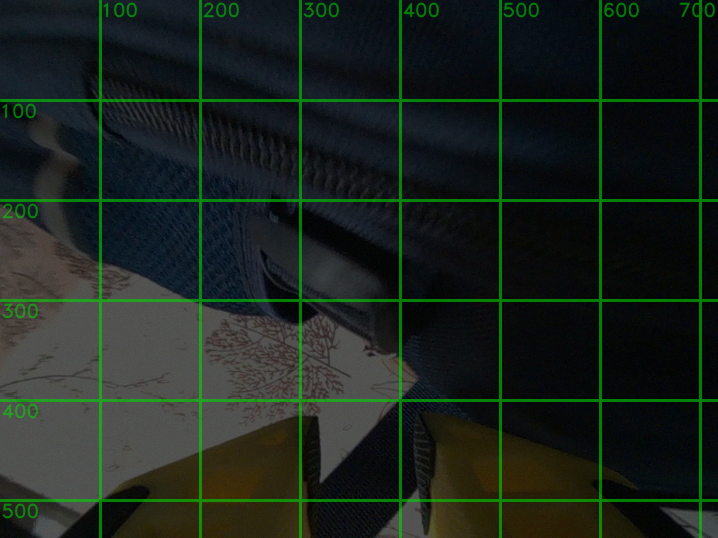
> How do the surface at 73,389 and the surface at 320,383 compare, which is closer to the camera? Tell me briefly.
I'd say the surface at 320,383.
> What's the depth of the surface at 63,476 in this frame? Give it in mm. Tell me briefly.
Its depth is about 185 millimeters.
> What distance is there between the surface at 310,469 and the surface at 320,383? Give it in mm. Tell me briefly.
~80 millimeters
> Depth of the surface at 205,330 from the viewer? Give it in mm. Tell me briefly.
It's about 178 millimeters away.
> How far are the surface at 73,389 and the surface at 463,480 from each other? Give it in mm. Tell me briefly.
190 millimeters or so.
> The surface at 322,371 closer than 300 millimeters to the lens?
Yes.
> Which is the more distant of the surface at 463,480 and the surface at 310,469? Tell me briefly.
The surface at 310,469 is more distant.
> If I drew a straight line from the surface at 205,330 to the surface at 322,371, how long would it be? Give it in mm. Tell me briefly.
I get 52 millimeters.
